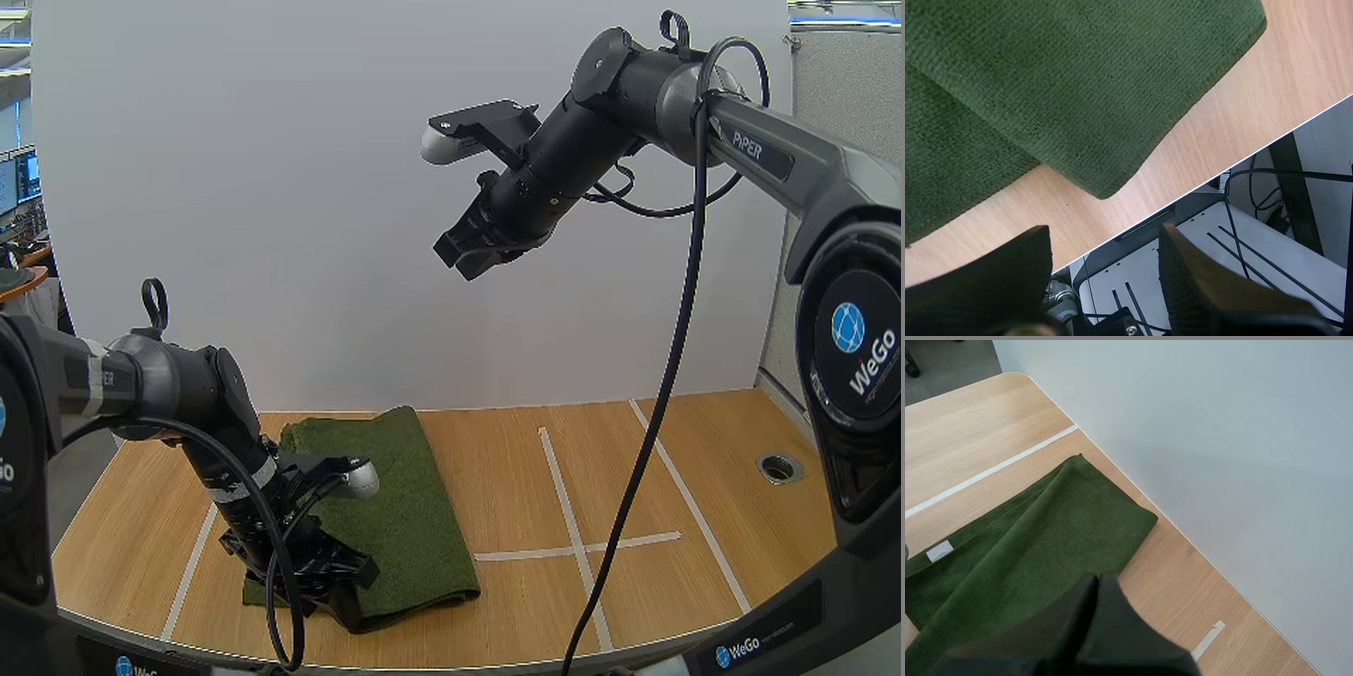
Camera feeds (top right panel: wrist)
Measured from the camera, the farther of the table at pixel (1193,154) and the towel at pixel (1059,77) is the table.
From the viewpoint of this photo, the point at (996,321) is 7.9 cm away.
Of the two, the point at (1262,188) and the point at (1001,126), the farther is the point at (1262,188).
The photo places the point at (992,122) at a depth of 12.1 cm.
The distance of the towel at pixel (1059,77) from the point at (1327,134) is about 100.4 cm.
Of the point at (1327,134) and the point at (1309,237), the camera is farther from the point at (1309,237).
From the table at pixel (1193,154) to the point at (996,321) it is 14.1 cm.
